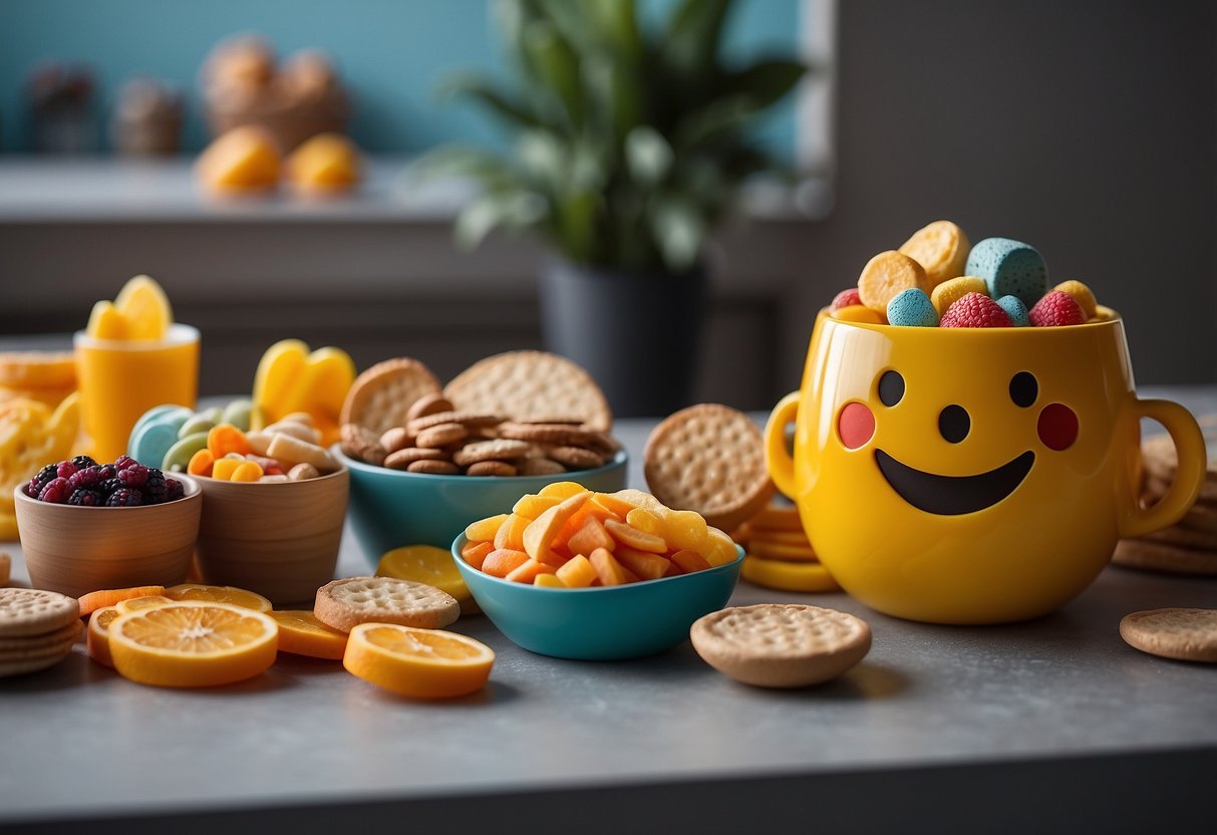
> Could you estimate how far the small wooden bowl at (108, 542) is from the camera?
0.786 m.
> Tell me the distance from the viewpoint to the mini cookie at (781, 642).
0.732 m.
> How much distance lies between the yellow cup at (974, 465) and the dried orange slice at (193, 644), point to point?
0.295 m.
> Can you tell if the yellow cup at (974, 465) is more than 1 m away from the camera? Reply YES or NO.
NO.
> Checking: how far is the dried orange slice at (193, 644) from my camera right now?
0.736 m.
> How far is the teal bowl at (443, 502) to the mini cookie at (781, 642)?
0.173 m.
> Please tell me the depth of the teal bowl at (443, 502) as seen from the camera.
0.837 m.
